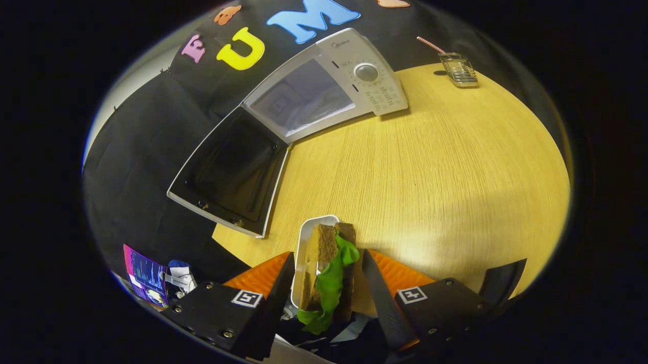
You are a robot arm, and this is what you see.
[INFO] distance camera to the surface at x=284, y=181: 467 mm
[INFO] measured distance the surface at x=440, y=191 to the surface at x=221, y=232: 823 mm
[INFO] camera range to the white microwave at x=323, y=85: 329 mm
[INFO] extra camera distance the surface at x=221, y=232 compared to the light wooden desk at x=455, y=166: 460 mm
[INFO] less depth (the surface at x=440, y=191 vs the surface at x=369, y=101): the surface at x=440, y=191
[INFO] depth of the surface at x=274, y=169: 459 mm
